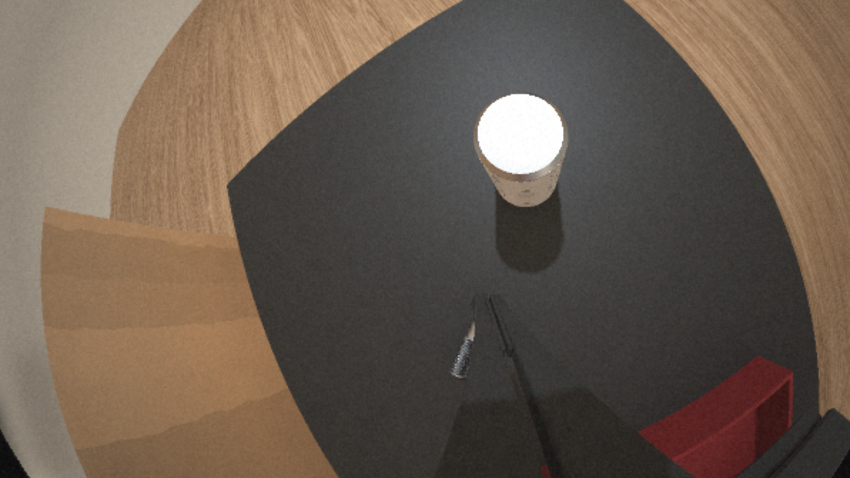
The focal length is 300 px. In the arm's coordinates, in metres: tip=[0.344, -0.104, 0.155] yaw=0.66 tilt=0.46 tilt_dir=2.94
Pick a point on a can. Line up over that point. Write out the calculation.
Can: pixel (522, 146)
Going straight down, the gripper lands at: (513, 272)
Error right in the picture ≈ 0.019 m
Error up in the picture ≈ 0.088 m
Picture right, in the arm's axes = (cos(yaw), sin(yaw)) = (cos(0.66), sin(0.66)) = (0.790, 0.613)
Picture up, in the arm's axes = (-sin(yaw), cos(yaw)) = (-0.613, 0.790)
Move = error right × picture right + error up × picture up = 0.019 × (0.790, 0.613) + 0.088 × (-0.613, 0.790) = (-0.039, 0.081) m
New position = tip + move = (0.344, -0.104) + (-0.039, 0.081) = (0.305, -0.023) m
Length of the move = √((-0.039)² + 0.081²) = 0.090 m
Lined up to begin with (within 0.02 m)? 0.090 ≥ 0.02, so no
